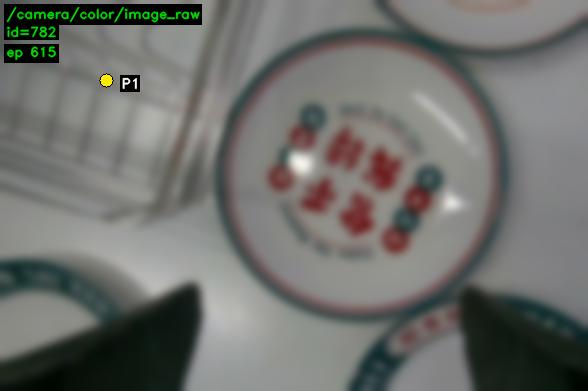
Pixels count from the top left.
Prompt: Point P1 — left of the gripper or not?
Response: Yes.

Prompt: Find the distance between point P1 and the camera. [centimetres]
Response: 35

